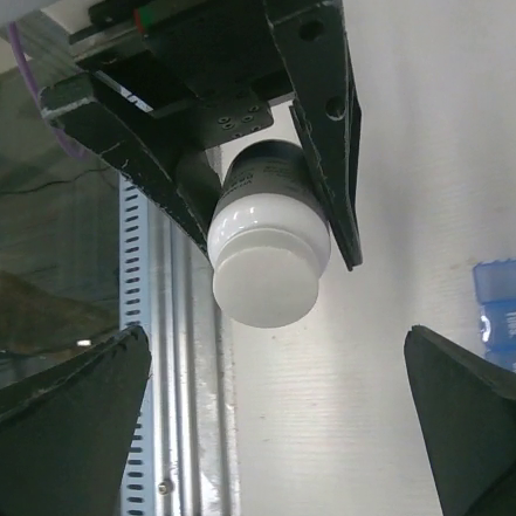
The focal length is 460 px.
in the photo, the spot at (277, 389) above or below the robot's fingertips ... Below.
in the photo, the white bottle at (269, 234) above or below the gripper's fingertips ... Above.
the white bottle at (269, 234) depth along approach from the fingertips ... 0.035 m.
